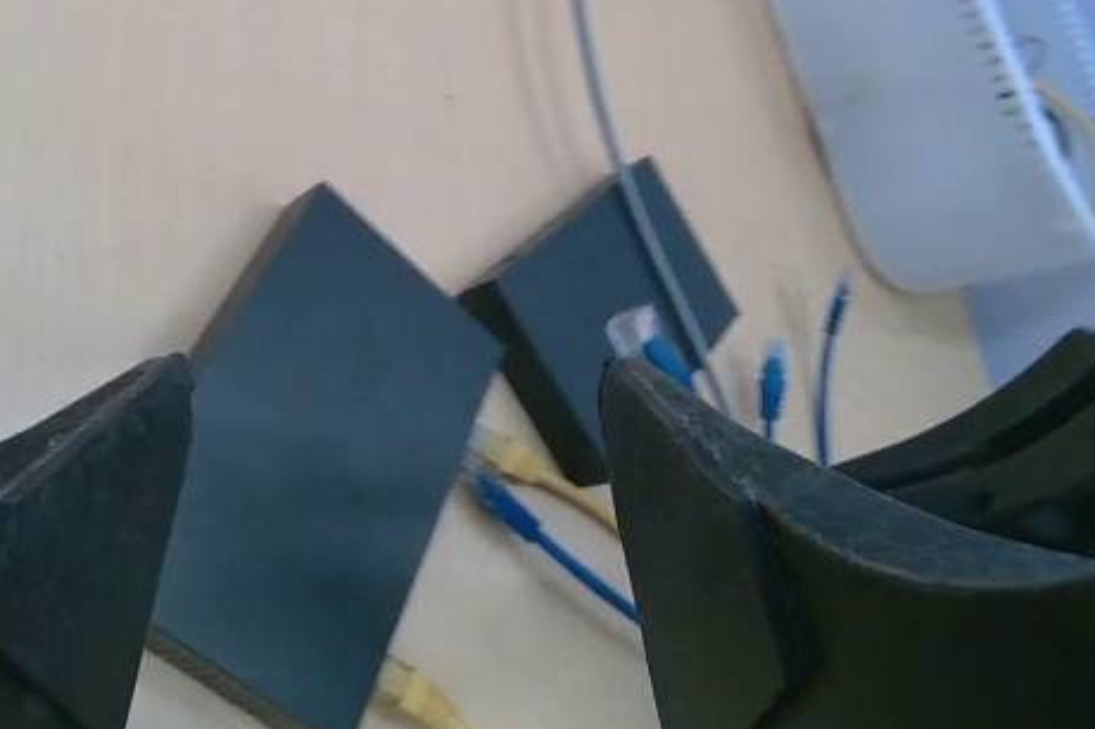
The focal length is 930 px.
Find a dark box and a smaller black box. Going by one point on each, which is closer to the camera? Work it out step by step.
Dark box: pixel (343, 371), depth ≈ 31.4 cm
Smaller black box: pixel (549, 300), depth ≈ 39.1 cm
Depths: 31.4 < 39.1
Closer to the camera: dark box
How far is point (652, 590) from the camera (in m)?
0.12
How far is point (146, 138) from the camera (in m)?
0.32
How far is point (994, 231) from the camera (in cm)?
60.6
